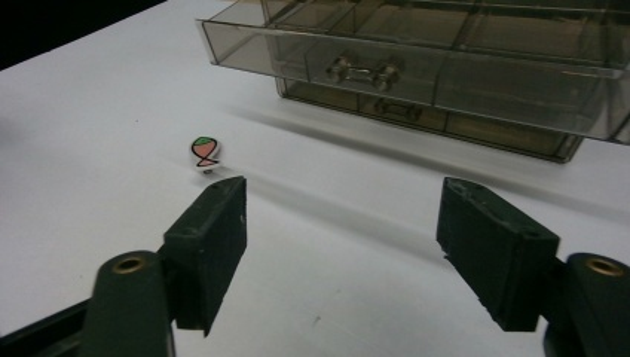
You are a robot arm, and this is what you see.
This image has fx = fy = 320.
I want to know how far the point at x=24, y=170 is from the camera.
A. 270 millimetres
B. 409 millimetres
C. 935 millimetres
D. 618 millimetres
A
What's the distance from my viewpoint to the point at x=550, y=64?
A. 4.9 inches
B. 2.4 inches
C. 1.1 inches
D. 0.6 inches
A
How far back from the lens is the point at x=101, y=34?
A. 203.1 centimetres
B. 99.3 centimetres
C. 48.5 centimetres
C
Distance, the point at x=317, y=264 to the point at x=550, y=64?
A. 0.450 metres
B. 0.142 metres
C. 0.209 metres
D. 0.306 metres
B
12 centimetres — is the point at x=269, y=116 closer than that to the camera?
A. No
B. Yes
A
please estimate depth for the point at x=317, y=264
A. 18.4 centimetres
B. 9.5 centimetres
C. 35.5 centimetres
A
